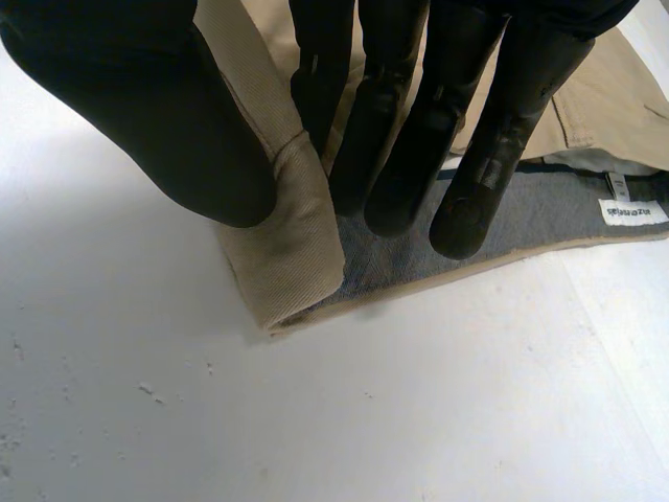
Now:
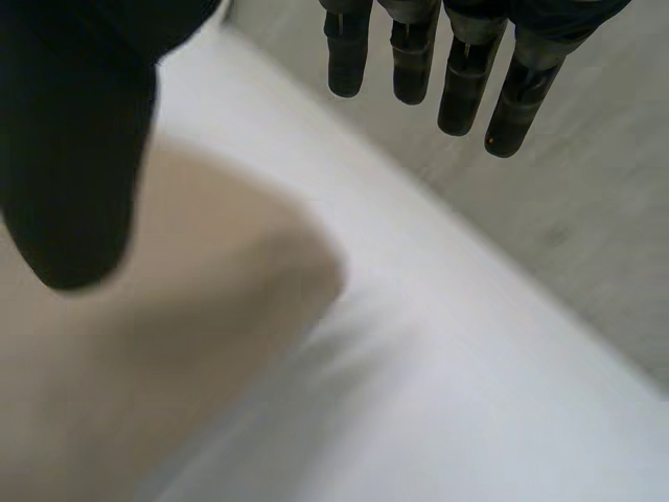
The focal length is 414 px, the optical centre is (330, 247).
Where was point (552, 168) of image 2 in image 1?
out of view
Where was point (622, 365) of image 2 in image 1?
out of view
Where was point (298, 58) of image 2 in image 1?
out of view
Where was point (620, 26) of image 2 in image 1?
out of view
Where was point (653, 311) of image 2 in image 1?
out of view
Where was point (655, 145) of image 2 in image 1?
out of view
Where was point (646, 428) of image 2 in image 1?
out of view
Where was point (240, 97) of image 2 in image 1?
out of view
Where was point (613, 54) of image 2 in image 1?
out of view
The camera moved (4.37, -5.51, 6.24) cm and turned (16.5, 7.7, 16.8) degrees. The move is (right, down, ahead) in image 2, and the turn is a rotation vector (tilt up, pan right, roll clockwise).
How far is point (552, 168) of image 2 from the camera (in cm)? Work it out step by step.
Match in image 1: out of view, so can't triangulate
Depth: about 56.0 cm
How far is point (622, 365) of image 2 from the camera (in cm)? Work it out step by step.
Match in image 1: out of view, so can't triangulate
Depth: about 52.8 cm
